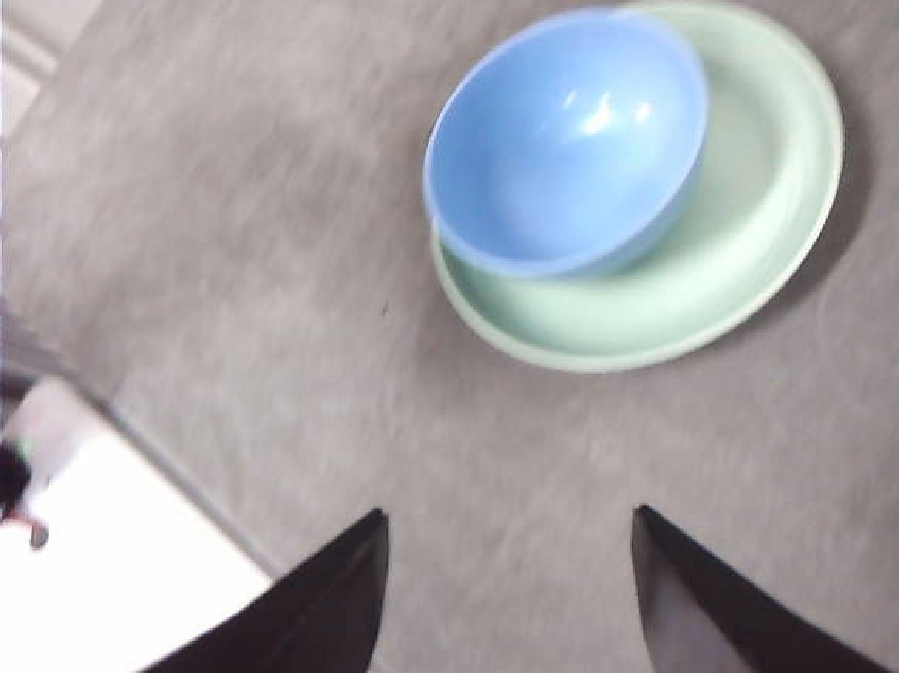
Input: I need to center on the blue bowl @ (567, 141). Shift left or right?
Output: Right.
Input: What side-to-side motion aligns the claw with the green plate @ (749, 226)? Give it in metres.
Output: Right: 0.112 m.
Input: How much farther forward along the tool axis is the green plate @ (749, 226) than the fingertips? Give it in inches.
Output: 8.7 in.
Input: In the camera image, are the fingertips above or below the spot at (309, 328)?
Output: Below.
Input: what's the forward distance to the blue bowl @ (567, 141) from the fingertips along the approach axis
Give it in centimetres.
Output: 29.1 cm.
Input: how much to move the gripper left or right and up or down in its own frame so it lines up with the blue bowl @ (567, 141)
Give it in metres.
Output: Right: 0.033 m and up: 0.048 m.
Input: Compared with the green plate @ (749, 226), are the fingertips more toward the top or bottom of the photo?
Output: Bottom.
